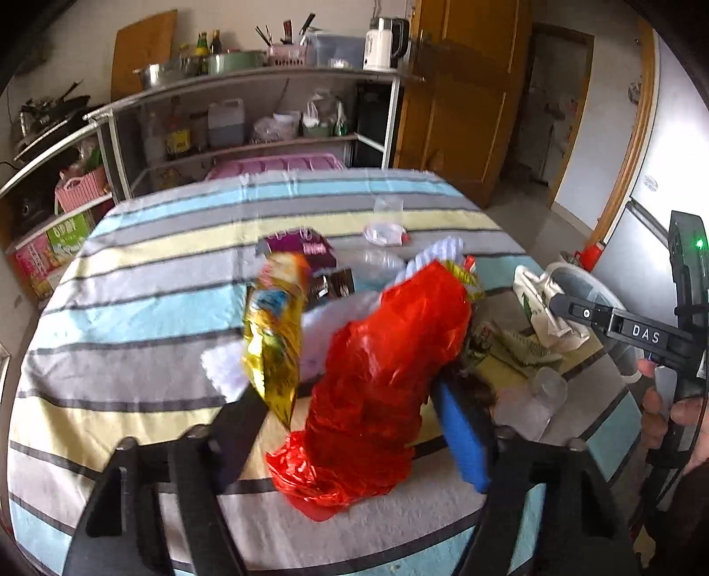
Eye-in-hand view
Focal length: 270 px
Estimate the distance that separates the wooden door at (460, 88) and the striped table at (134, 311).
144.2 centimeters
How far into the scene is the wooden door at (460, 88), counting from the camera?
90.8 centimeters
Is the striped table at (134, 311) nearer the camera than the red plastic bag at (382, 382), or is it the reverse?
The red plastic bag
i need the depth for the spot at pixel (257, 392)
8.7 centimeters
